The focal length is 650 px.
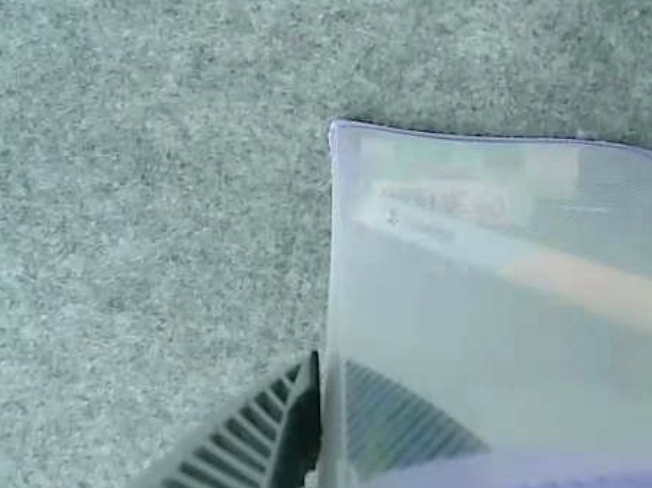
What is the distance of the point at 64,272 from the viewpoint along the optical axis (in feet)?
0.904

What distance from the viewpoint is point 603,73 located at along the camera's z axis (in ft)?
0.860

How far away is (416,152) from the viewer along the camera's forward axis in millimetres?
251

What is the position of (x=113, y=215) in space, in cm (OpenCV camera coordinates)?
(-8.6, -1.2, 27.5)

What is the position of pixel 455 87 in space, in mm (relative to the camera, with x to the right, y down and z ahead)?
(53, -64, 267)

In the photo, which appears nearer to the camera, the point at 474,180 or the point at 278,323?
the point at 474,180

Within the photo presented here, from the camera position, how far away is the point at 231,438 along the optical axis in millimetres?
106

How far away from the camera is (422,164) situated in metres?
0.243

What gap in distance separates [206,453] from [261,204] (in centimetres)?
17.5

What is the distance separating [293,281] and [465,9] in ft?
0.431

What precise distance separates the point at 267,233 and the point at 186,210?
0.034 meters

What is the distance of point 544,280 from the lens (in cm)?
20.1

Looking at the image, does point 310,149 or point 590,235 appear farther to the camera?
point 310,149

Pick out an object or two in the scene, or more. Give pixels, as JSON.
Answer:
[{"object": "pouch", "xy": [536, 325]}]

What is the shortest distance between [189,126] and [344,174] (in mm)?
73

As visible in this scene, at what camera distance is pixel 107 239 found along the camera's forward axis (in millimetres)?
275

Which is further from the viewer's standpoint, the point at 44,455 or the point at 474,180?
the point at 44,455

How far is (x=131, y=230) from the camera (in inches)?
10.79
